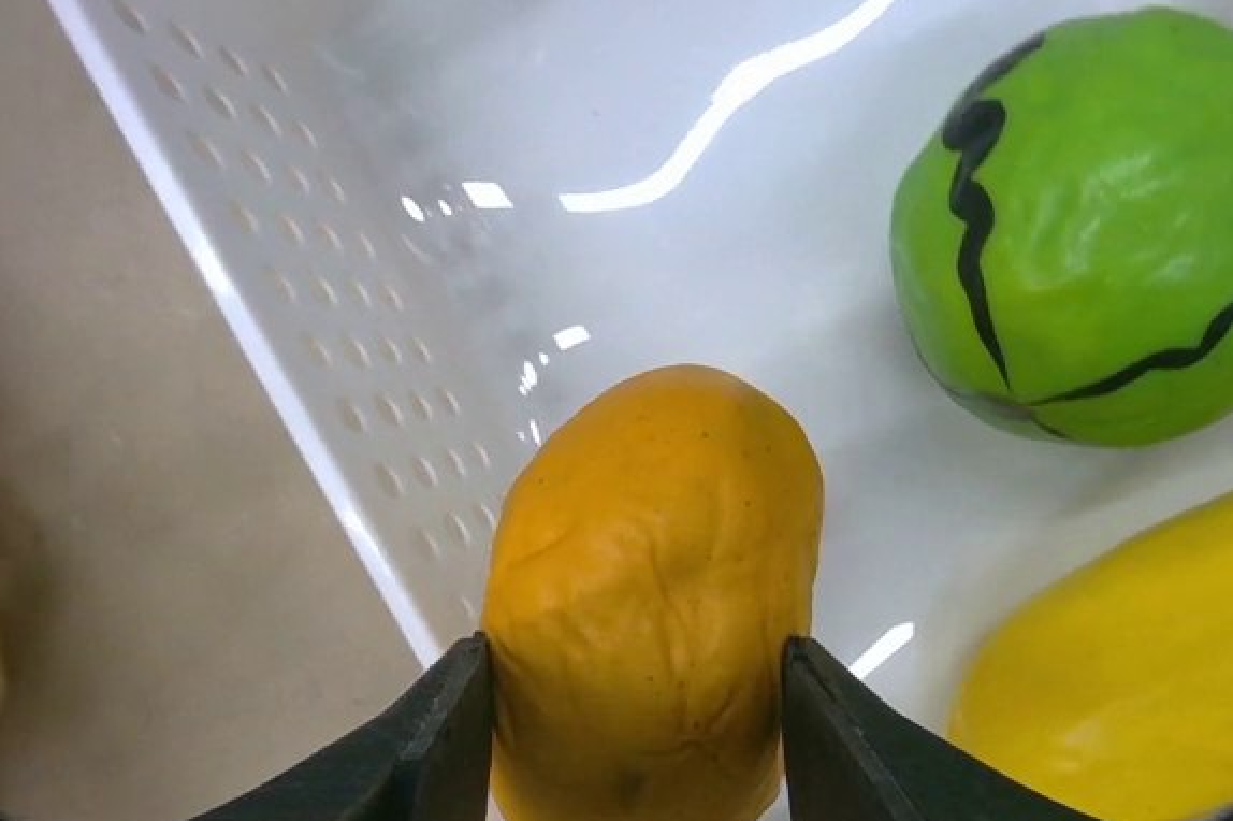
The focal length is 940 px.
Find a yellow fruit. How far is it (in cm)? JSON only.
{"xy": [658, 531], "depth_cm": 13.3}
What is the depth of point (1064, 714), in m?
0.193
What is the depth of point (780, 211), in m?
0.231
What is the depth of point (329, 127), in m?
0.239
